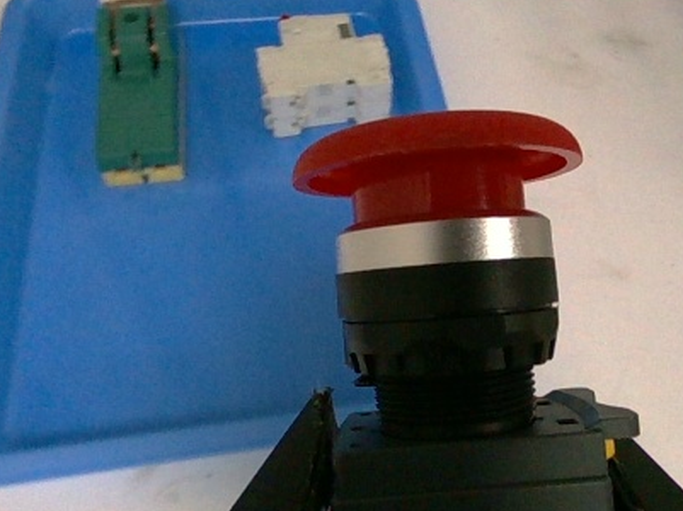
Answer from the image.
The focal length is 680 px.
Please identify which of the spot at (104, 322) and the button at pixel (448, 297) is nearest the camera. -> It looks like the button at pixel (448, 297) is nearer.
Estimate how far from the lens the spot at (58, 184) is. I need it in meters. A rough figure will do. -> I'd estimate 0.41 m.
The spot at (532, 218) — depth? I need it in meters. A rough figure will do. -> The spot at (532, 218) sits about 0.08 m away.
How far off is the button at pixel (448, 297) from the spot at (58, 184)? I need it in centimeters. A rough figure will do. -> ~38 cm
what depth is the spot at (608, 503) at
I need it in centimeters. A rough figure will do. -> I'd say 8 cm.
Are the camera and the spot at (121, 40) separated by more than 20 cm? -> Yes
